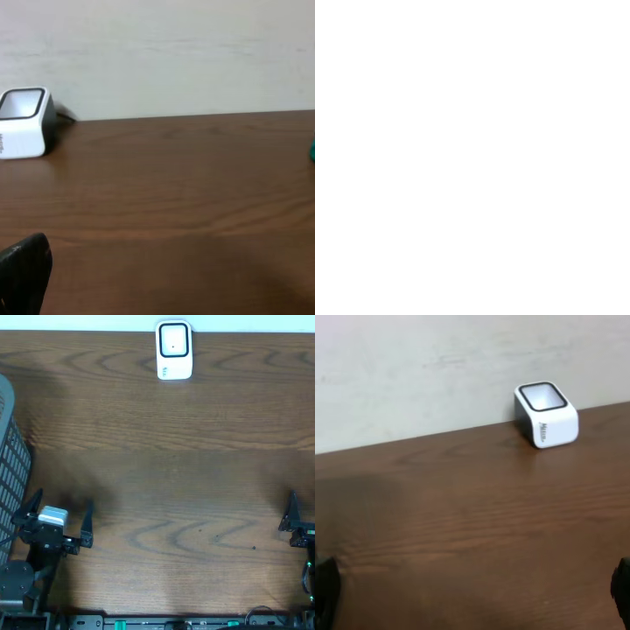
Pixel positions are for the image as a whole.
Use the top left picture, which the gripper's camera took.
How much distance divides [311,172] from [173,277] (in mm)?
252

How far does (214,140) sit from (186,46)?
0.183m

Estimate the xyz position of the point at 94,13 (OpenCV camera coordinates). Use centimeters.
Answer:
(-10.6, -24.7, 50.0)

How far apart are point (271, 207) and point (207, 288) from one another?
5.24 inches

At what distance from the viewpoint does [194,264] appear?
27.3cm

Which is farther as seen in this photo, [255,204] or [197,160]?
[197,160]

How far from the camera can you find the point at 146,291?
25.5 centimetres

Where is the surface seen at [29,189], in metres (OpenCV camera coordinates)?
(-0.173, 0.044, 0.411)

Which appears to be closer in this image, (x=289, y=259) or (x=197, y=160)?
(x=289, y=259)

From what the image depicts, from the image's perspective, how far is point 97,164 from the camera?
0.450 meters

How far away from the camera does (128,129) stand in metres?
0.543

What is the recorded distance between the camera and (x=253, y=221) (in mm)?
311

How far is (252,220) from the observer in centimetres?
31.3

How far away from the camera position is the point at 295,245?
0.276 meters

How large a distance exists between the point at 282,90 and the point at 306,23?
0.127m

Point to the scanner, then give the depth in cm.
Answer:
(20, 122), 46.2 cm

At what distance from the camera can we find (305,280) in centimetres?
24.3

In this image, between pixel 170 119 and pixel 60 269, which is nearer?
pixel 60 269
